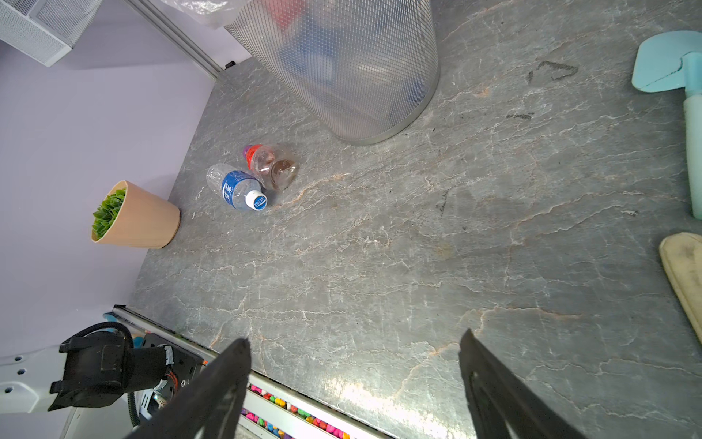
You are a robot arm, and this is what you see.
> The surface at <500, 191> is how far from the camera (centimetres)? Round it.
29 cm
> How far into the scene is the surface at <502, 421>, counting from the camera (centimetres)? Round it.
7 cm
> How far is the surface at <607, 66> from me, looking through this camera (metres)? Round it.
0.28 m
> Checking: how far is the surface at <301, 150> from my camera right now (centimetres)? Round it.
49 cm
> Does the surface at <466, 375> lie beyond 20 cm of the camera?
no
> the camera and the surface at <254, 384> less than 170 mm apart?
no
